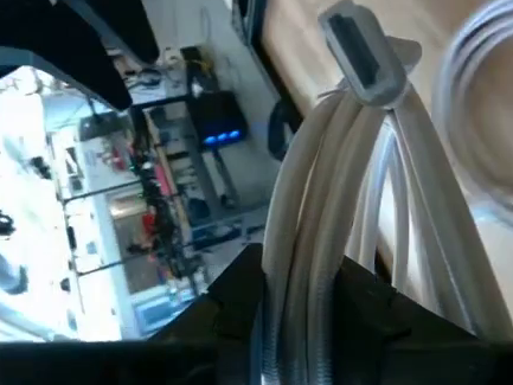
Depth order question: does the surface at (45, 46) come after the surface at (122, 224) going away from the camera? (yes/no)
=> No
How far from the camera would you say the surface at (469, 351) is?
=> About 3.9 cm
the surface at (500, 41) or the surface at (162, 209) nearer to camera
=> The surface at (500, 41)
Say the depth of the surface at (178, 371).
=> About 3.5 cm
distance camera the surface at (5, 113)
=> About 392.0 cm
